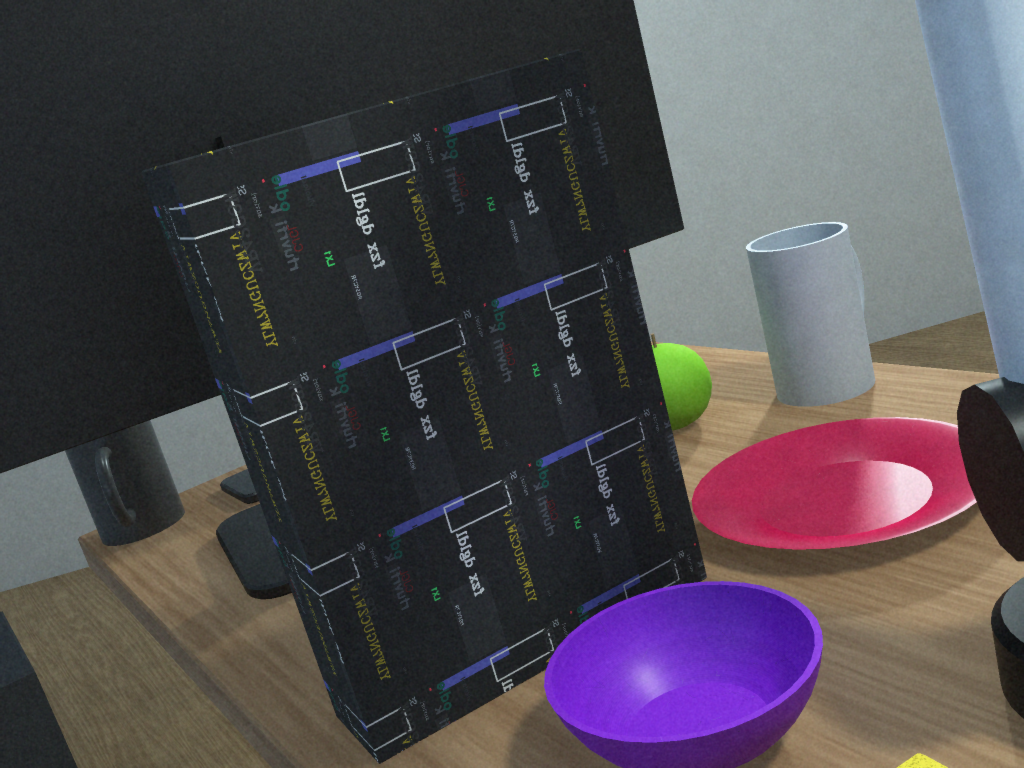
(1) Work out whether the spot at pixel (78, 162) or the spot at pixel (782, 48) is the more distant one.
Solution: the spot at pixel (782, 48)
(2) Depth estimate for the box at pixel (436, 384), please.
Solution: 18.5 in
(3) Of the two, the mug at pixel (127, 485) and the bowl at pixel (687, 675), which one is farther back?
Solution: the mug
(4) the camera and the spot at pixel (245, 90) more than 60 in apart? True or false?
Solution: false
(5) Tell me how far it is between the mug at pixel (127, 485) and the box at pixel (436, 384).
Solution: 18.6 in
